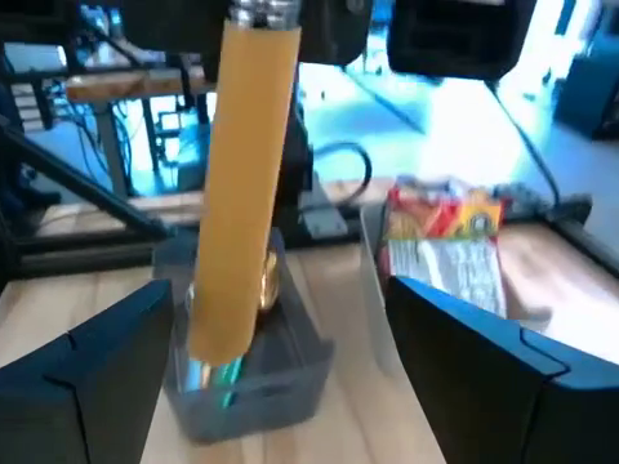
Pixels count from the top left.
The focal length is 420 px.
In order to align with the wooden handle at (241, 193), should the arm translate left or right?
Answer: left
From the end effector's own viewpoint, up or down to point at the wooden handle at (241, 193)?
Answer: up
